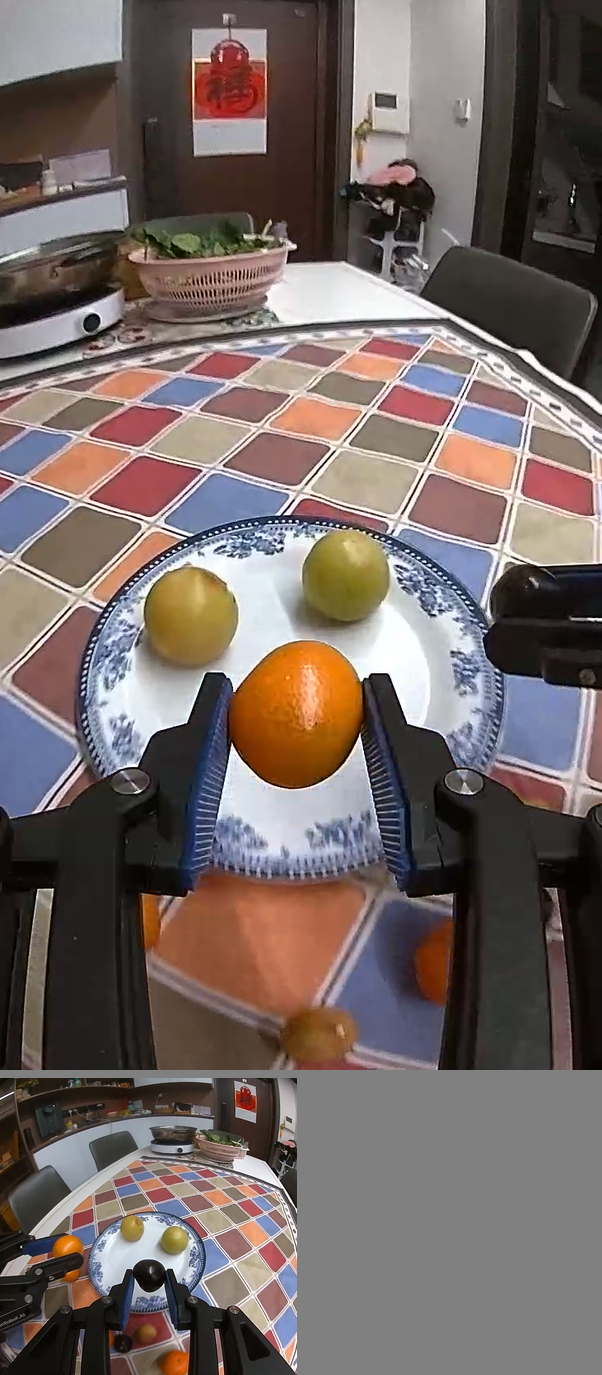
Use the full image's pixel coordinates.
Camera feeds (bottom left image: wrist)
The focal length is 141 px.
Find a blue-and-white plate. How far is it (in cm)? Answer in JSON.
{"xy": [106, 1251], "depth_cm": 27.0}
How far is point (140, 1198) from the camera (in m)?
0.39
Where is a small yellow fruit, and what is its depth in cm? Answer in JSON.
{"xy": [146, 1333], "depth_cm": 15.3}
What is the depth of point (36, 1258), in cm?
27.8
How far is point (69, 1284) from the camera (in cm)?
23.2
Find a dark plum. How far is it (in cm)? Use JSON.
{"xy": [150, 1278], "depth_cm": 10.6}
